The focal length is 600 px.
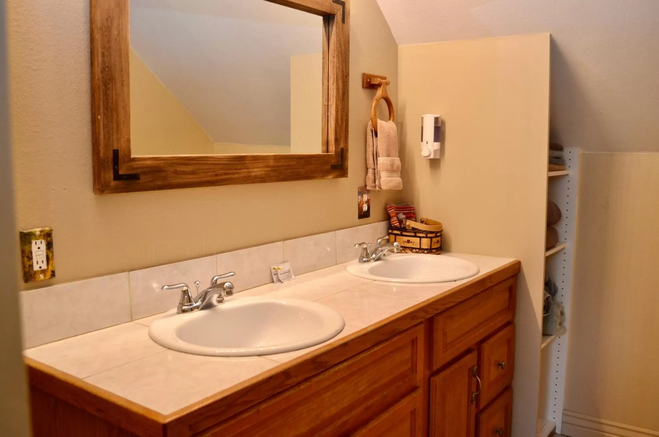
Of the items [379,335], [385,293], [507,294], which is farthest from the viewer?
[507,294]

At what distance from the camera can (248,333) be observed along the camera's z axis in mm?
1645

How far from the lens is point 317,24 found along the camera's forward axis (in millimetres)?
2105

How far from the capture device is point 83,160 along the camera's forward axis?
142cm

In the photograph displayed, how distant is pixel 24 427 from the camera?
467 mm

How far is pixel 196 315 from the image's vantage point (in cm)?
155

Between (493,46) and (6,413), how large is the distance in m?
2.22

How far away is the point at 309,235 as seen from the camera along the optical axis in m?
2.11

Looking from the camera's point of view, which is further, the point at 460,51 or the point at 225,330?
the point at 460,51

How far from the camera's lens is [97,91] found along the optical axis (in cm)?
142

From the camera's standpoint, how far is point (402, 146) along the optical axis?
2572 mm

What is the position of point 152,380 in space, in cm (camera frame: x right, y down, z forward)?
(-34, 31, 117)

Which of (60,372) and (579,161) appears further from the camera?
(579,161)

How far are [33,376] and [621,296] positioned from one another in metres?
2.31

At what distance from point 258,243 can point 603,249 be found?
1.57 meters

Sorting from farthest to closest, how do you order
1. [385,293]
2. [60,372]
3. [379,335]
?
[385,293] → [379,335] → [60,372]

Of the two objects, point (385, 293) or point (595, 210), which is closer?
point (385, 293)

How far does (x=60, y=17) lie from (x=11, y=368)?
44.2 inches

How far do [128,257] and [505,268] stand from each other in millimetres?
1341

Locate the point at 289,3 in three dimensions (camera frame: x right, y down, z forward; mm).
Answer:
(-131, -701, 1965)

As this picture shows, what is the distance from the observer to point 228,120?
183 cm

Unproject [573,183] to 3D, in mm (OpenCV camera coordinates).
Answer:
(1063, -151, 2623)

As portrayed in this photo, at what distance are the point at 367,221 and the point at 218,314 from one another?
98 centimetres
